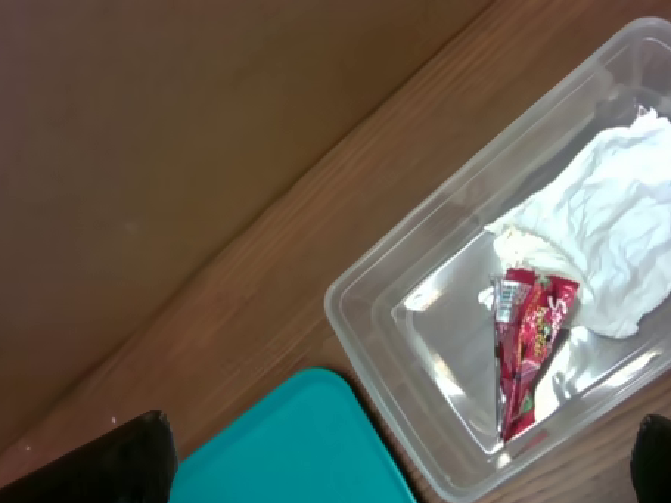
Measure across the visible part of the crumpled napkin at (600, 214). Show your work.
Real span ≈ 13.4 cm
Endpoints: (567, 167), (662, 302)
Apparent span = √((662 − 567)² + (302 − 167)²) = 165 px
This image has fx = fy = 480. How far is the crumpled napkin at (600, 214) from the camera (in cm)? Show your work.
Distance from the camera = focal length × real span ÷ apparent span = 480 × 13.4 ÷ 165 = 39.0 cm
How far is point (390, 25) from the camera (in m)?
0.452
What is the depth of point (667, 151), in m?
0.381
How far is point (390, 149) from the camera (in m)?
0.510
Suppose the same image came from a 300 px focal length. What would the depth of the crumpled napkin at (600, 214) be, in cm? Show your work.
Distance from the camera = focal length × real span ÷ apparent span = 300 × 13.4 ÷ 165 = 24.4 cm
